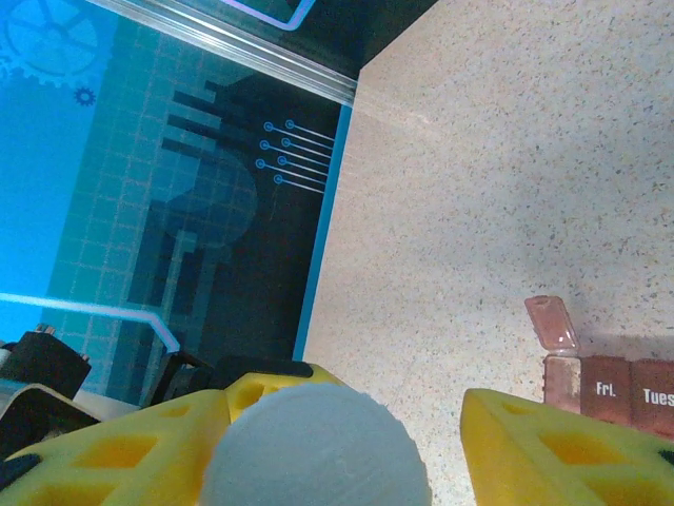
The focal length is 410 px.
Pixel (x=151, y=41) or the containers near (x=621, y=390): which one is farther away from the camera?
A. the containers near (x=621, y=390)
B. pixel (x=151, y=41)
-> B
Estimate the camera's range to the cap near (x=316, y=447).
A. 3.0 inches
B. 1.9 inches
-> A
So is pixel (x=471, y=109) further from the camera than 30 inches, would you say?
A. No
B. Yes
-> A
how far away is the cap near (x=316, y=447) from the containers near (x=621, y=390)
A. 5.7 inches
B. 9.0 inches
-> B
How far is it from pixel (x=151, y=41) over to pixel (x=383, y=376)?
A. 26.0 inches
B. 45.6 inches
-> A
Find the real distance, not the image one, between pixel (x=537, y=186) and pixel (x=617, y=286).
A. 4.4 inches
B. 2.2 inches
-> A
